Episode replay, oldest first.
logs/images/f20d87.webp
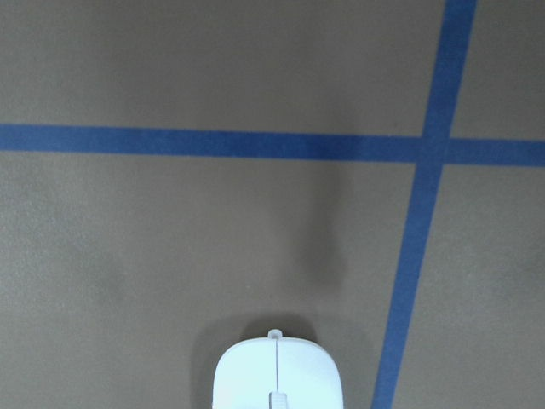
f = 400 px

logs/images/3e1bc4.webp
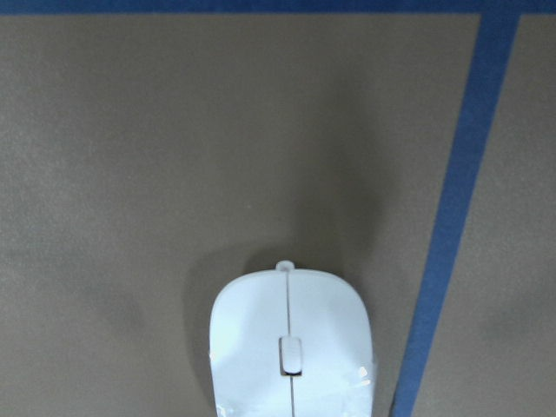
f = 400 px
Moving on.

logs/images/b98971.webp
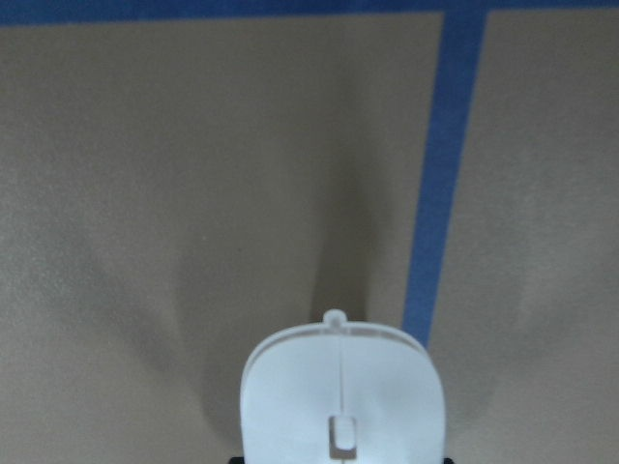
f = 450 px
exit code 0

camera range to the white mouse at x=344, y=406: 12.5 cm
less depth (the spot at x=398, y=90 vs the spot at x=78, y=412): the spot at x=398, y=90
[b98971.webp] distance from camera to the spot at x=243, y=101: 11.2 cm
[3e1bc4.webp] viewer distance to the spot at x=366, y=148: 12.2 cm
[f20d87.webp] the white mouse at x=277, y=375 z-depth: 16.4 cm
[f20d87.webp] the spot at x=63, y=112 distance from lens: 14.0 cm
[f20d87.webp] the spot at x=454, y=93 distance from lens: 13.6 cm
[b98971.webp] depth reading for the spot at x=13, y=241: 13.1 cm
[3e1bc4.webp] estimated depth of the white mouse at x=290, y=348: 13.5 cm
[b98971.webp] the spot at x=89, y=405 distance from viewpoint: 17.0 cm
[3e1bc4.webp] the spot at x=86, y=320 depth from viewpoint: 16.1 cm
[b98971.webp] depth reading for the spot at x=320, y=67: 10.8 cm
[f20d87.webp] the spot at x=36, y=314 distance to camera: 17.7 cm
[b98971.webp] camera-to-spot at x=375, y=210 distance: 12.9 cm
